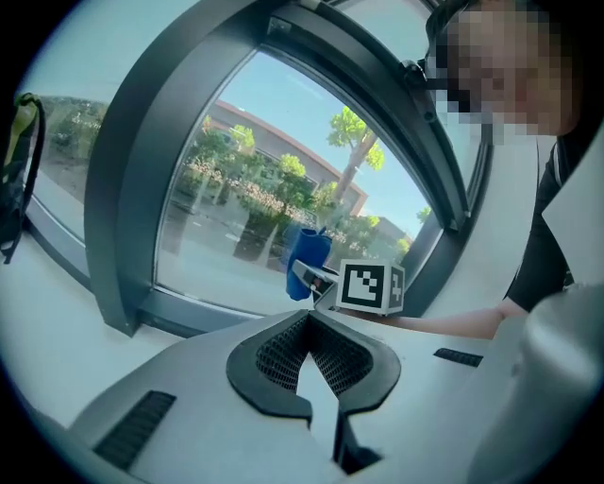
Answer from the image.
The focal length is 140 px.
| the spot at [215, 257] range from camera | 33 centimetres |
| camera distance difference the spot at [197, 152] vs the spot at [321, 367] | 12 centimetres |
| the spot at [351, 302] depth value | 17 centimetres |
| closest between the spot at [383, 176] and the spot at [201, 250] | the spot at [201, 250] |
| depth at the spot at [334, 341] | 7 centimetres |
| the spot at [197, 152] distance from the spot at [383, 176] | 46 centimetres |
| the spot at [334, 341] distance from the spot at [215, 257] | 35 centimetres |
| line length the spot at [321, 367] to the spot at [351, 302] | 10 centimetres |
